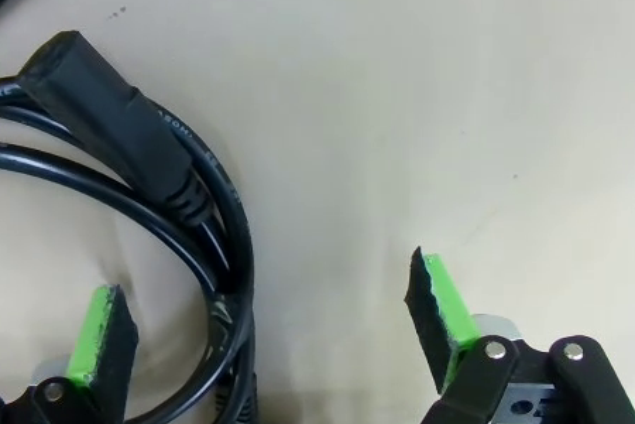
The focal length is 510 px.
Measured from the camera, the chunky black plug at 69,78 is 9.9 cm away.
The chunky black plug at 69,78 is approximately 1.7 cm in width.
